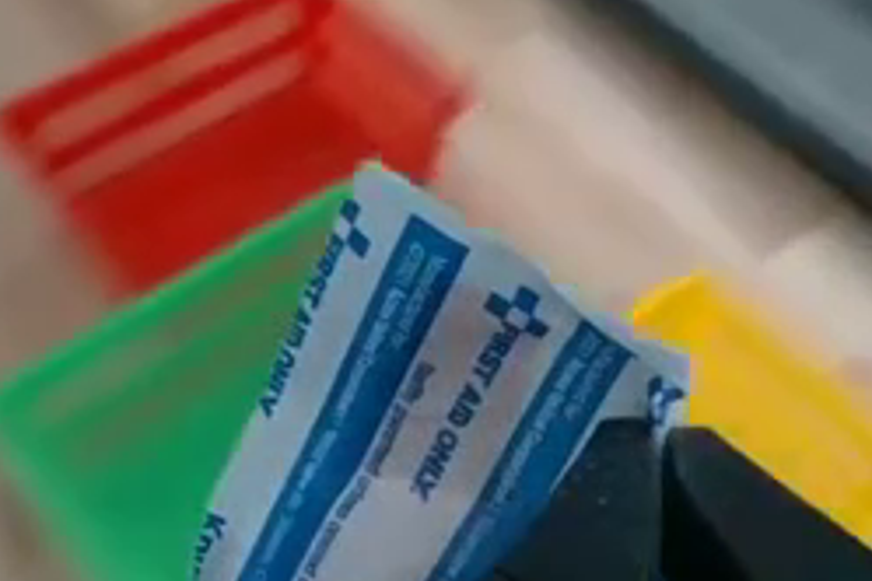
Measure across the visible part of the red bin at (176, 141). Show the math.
True size: about 15.9 cm
Edges: (63, 212), (412, 50)
Size in the image = sqrt((412 - 63)^2 + (212 - 50)^2) = 385 px
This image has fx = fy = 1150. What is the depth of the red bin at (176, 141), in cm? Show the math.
Depth = focal length * true size / size in the image = 1150 * 15.9 / 385 = 47.5 cm
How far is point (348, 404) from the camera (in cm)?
12.4
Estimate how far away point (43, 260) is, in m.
0.46
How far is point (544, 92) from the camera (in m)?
0.55
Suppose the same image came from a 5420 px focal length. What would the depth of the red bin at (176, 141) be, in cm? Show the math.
Depth = focal length * true size / size in the image = 5420 * 15.9 / 385 = 223.8 cm
